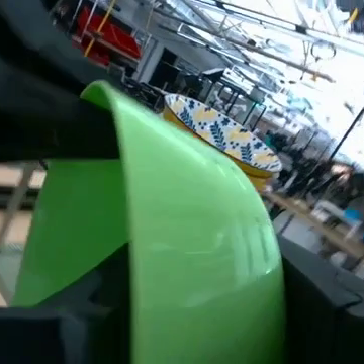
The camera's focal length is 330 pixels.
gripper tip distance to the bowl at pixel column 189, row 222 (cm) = 4
